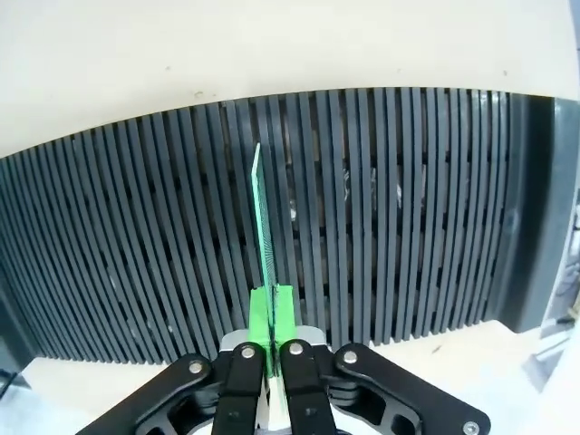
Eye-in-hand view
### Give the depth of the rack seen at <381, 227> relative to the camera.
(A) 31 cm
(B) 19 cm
(B)

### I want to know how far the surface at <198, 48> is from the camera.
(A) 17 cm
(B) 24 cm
(A)

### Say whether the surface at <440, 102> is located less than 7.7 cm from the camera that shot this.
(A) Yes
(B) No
(B)

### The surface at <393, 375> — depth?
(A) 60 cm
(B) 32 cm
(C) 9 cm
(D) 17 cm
(C)

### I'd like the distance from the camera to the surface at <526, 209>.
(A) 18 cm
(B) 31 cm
(A)

